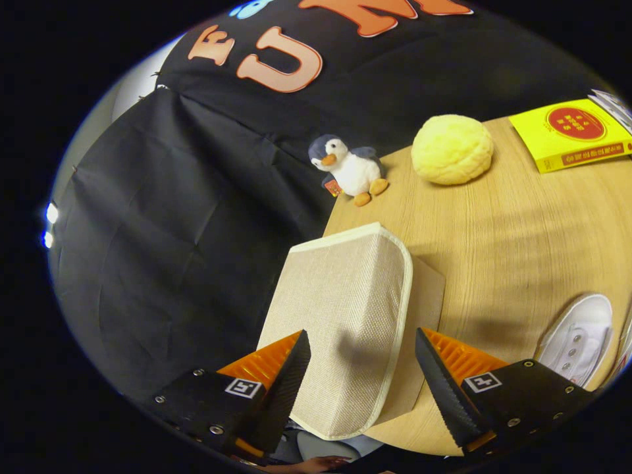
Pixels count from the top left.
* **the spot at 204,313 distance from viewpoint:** 71.7 cm.
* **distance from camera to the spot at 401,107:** 49.8 cm.
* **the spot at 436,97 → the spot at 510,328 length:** 63.4 cm.
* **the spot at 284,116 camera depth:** 72.4 cm.
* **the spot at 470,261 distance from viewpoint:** 26.9 cm.
